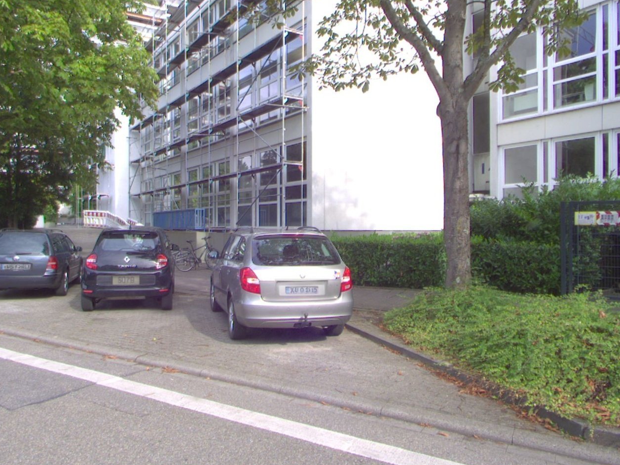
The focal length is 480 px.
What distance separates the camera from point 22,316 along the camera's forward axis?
786 cm

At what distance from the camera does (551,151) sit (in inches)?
653

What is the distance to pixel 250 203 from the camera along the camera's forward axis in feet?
66.2

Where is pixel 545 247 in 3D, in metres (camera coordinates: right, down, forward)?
(4.88, 0.29, 10.58)

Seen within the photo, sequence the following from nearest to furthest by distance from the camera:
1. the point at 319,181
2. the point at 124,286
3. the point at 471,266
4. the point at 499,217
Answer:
the point at 471,266
the point at 124,286
the point at 499,217
the point at 319,181

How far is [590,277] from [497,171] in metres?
8.78

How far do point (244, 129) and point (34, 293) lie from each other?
450 inches

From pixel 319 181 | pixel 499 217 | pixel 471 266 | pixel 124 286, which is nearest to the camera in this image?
pixel 471 266

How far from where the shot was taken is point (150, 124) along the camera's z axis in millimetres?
28249

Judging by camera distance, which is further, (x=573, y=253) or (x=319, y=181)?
(x=319, y=181)

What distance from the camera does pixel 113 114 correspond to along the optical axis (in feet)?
50.2

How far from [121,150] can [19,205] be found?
425 inches

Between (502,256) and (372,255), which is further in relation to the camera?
(372,255)

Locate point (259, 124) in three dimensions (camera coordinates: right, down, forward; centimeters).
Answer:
(-197, -395, 1825)

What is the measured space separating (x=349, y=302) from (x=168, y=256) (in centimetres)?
418

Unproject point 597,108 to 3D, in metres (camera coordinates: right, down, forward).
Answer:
(8.64, -3.62, 15.39)

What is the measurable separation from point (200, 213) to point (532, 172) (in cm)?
1420

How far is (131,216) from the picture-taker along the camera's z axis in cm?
2985

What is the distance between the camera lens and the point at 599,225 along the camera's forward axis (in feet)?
32.3

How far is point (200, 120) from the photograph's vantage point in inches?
900

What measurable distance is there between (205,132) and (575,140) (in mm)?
13794

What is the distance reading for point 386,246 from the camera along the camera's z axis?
1181 cm

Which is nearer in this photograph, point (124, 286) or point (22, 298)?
point (124, 286)
